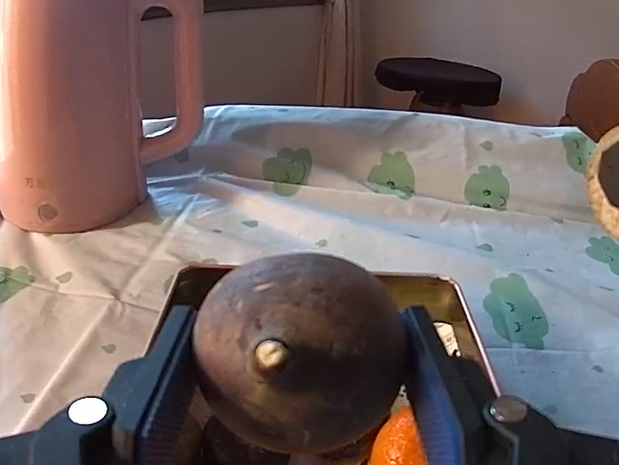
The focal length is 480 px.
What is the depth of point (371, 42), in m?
2.594
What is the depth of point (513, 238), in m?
0.382
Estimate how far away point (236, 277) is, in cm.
10.5
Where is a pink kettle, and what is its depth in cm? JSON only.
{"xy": [68, 144], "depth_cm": 34.4}
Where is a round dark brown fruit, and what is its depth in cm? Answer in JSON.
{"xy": [301, 347], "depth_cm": 8.8}
